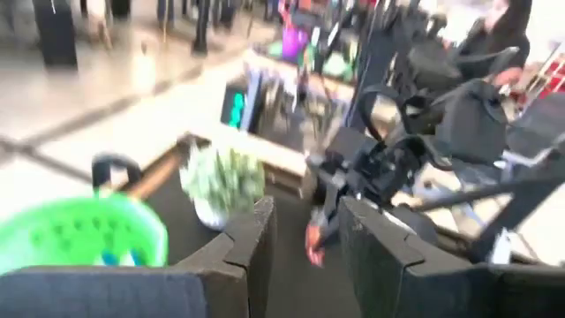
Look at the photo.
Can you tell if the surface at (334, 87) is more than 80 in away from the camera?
no
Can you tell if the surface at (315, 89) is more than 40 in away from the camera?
yes
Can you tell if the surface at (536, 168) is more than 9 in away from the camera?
yes
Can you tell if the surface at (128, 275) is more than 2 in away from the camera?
no
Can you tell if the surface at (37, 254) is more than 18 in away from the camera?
no
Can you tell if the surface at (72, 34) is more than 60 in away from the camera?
yes
